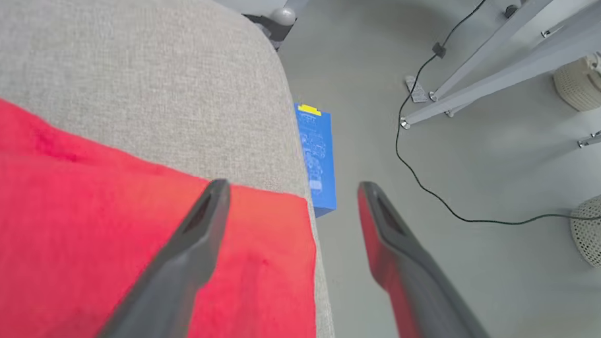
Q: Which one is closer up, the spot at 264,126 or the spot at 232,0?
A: The spot at 264,126.
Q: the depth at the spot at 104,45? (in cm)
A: 23.5 cm.
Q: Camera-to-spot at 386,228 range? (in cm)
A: 8.7 cm.
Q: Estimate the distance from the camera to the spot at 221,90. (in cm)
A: 28.2 cm.
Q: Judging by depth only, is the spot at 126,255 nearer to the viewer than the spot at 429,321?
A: No.
